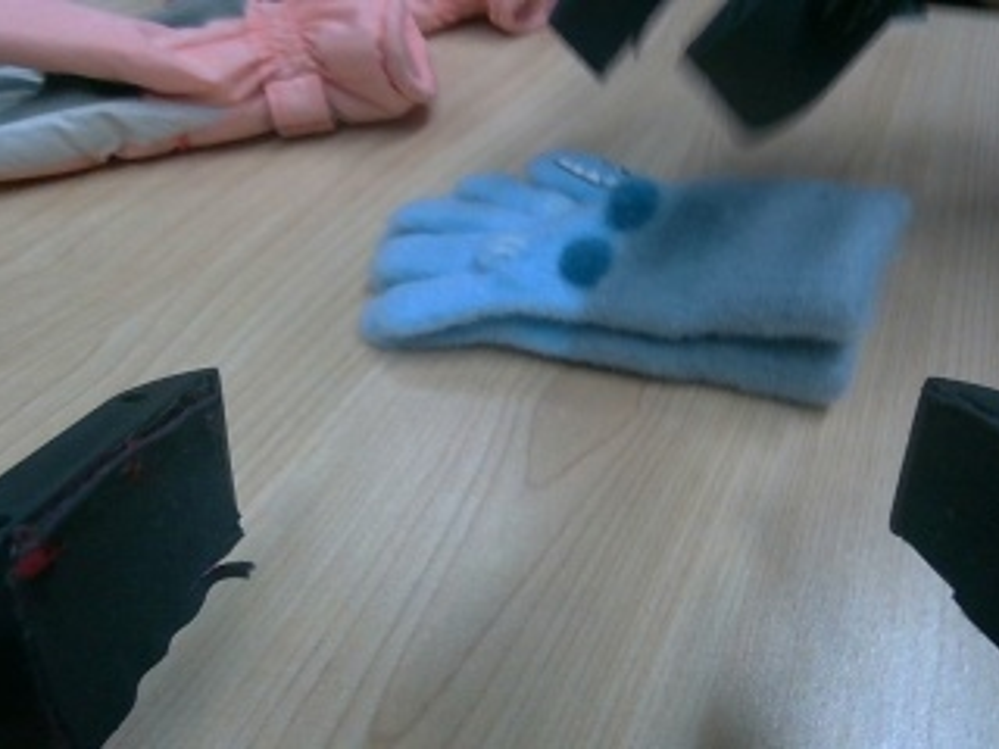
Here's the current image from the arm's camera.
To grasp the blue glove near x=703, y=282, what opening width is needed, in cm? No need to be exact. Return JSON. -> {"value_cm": 5}
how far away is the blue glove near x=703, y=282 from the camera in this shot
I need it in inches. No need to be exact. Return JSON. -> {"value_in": 6}
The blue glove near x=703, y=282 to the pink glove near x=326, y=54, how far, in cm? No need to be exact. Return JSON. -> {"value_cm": 17}
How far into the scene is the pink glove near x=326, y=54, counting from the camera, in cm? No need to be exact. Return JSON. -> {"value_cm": 25}
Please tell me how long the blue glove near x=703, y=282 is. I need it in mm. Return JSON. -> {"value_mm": 128}
